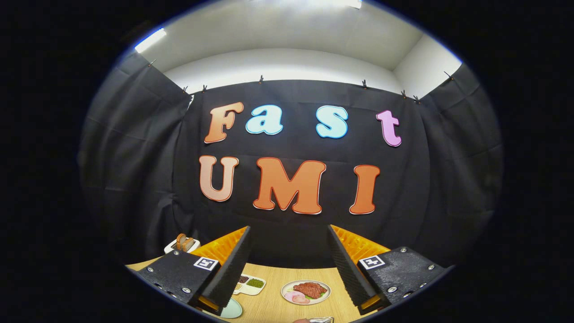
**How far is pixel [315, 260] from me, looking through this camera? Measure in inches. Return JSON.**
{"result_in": 28.0}

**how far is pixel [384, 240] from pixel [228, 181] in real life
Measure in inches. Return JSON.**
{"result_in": 42.3}

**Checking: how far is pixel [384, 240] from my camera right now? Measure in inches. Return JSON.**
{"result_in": 27.1}

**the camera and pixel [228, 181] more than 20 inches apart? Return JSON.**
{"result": true}

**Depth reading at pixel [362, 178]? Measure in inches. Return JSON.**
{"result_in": 29.2}

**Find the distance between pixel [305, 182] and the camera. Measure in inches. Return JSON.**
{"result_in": 30.0}

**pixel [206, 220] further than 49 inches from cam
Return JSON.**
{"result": false}

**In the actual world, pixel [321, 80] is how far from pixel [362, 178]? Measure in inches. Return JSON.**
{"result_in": 33.0}

